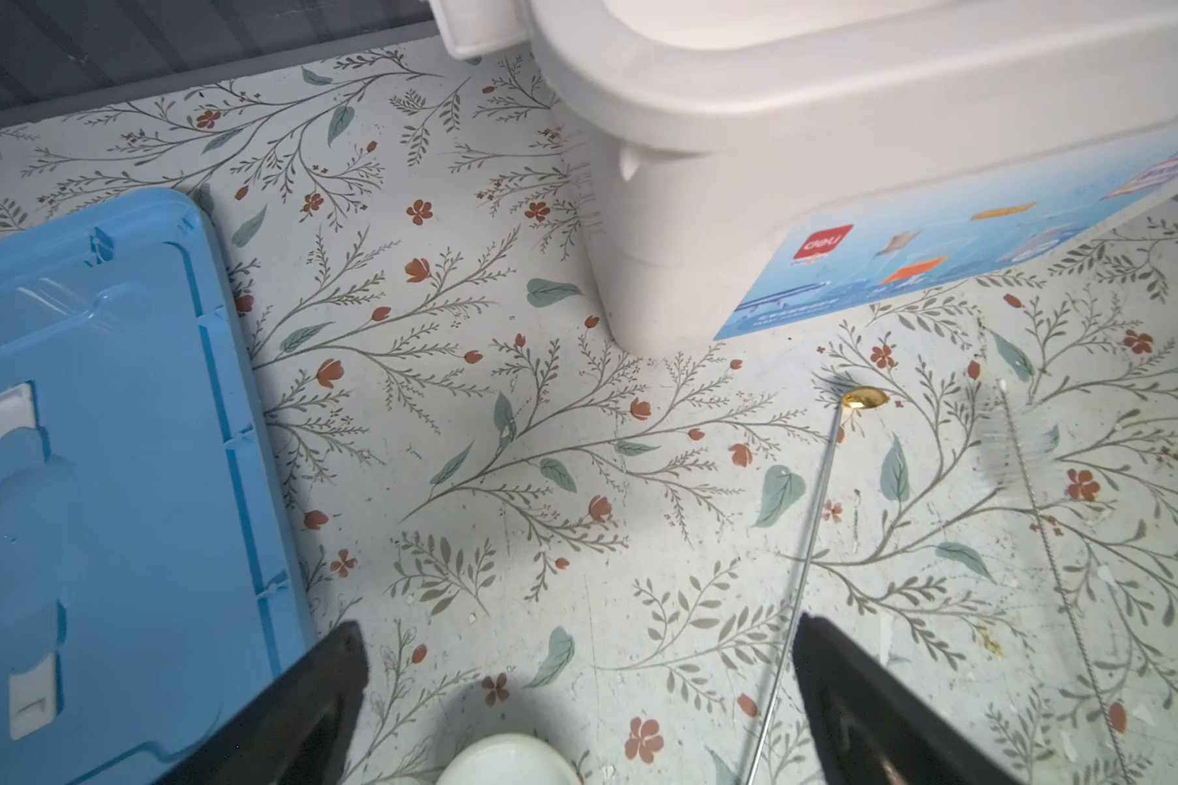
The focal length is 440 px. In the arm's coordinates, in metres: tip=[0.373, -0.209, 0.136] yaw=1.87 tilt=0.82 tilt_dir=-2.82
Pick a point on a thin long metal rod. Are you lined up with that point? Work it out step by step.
Thin long metal rod: pixel (816, 517)
Where the gripper would land if lowered vertically: (584, 604)
Error right in the picture ≈ 0.113 m
Error up in the picture ≈ 0.035 m
Picture right, in the arm's axes = (cos(yaw), sin(yaw)) = (cos(1.87), sin(1.87)) = (-0.295, 0.956)
Picture up, in the arm's axes = (-sin(yaw), cos(yaw)) = (-0.956, -0.295)
Move = error right × picture right + error up × picture up = 0.113 × (-0.295, 0.956) + 0.035 × (-0.956, -0.295) = (-0.067, 0.098) m
Goal = tip + move = (0.373, -0.209) + (-0.067, 0.098) = (0.306, -0.111) m
Length of the move = √((-0.067)² + 0.098²) = 0.119 m
Lined up (within 0.02 m)? 0.119 ≥ 0.02, so no
